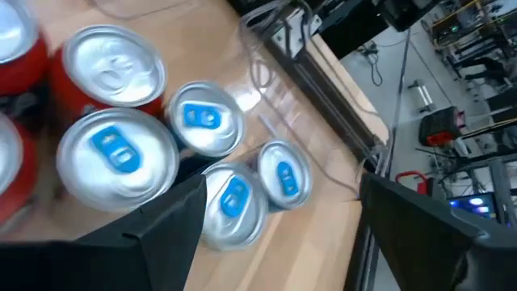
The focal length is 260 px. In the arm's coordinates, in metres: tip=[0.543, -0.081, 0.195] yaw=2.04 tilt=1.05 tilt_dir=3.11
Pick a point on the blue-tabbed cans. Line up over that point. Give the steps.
Blue-tabbed cans: at (234, 198)
Going straight down, the gripper lands at: (211, 215)
Gap right in the image ≈ 0.014 m
Gap up in the image ≈ 0.013 m
Image right, in the arm's axes = (cos(yaw), sin(yaw)) = (cos(2.04), sin(2.04)) = (-0.452, 0.892)
Image up, in the arm's axes = (-sin(yaw), cos(yaw)) = (-0.892, -0.452)
Move = gap right · image right + gap up · image up = 0.014 · (-0.452, 0.892) + 0.013 · (-0.892, -0.452) = (-0.018, 0.007) m
Target = tip + move = (0.543, -0.081) + (-0.018, 0.007) = (0.525, -0.074) m
Distance to move = √((-0.018)² + 0.007²) = 0.019 m
Lined up already (within 0.02 m)? 0.019 < 0.02, so yes
